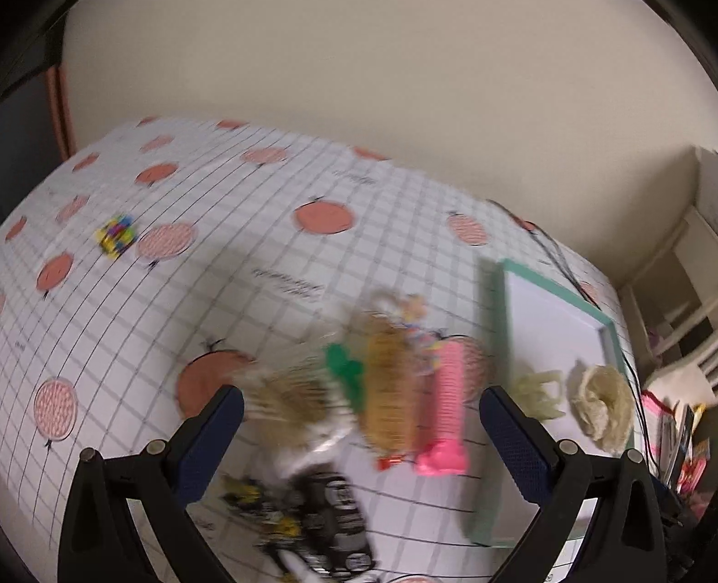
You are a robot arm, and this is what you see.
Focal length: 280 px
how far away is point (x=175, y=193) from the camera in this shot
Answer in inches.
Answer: approx. 11.7 in
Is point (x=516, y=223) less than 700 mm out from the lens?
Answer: yes
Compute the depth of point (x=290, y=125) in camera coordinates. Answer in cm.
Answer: approx. 47.6 cm
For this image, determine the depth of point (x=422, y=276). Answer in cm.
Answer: approx. 28.8 cm
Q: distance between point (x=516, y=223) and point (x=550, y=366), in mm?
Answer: approx. 270 mm
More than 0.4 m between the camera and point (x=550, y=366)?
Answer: no
